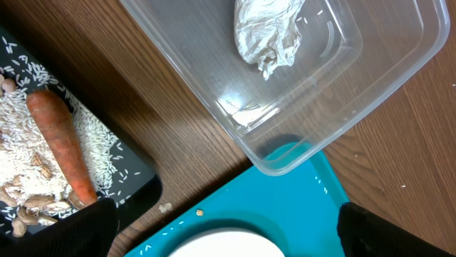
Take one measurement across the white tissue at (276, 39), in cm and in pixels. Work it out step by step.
Physical span ~ 6.0 cm
Endpoints: (235, 39), (300, 39)
Apparent span = 300 - 235 = 65 px
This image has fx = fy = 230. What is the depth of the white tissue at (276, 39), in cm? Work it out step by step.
Depth = focal length * physical span / apparent span = 230 * 6.0 / 65 = 21.2 cm
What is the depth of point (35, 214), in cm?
24.0
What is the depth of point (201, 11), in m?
0.231
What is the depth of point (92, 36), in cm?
21.7
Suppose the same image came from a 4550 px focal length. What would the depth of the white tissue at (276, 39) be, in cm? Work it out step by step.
Depth = focal length * physical span / apparent span = 4550 * 6.0 / 65 = 420.0 cm
